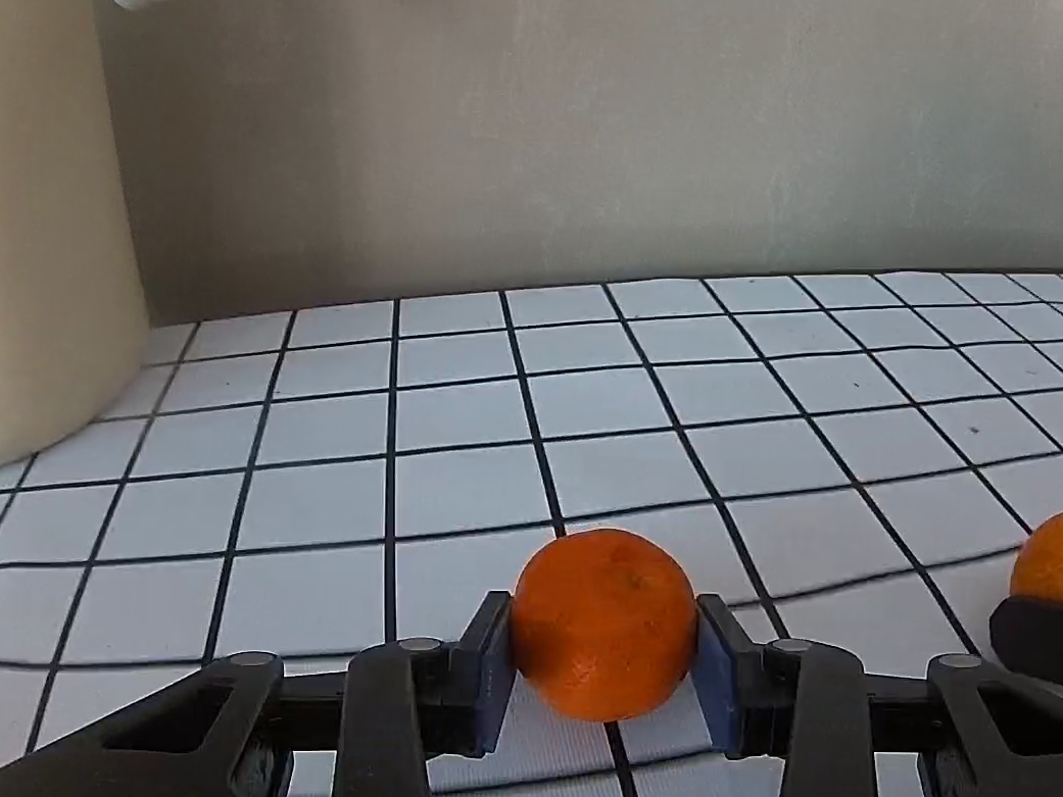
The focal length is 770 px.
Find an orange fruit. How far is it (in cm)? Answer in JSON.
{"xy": [602, 614], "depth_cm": 13.1}
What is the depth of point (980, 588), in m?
0.20
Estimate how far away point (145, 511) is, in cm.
20.9
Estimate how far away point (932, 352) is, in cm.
31.1
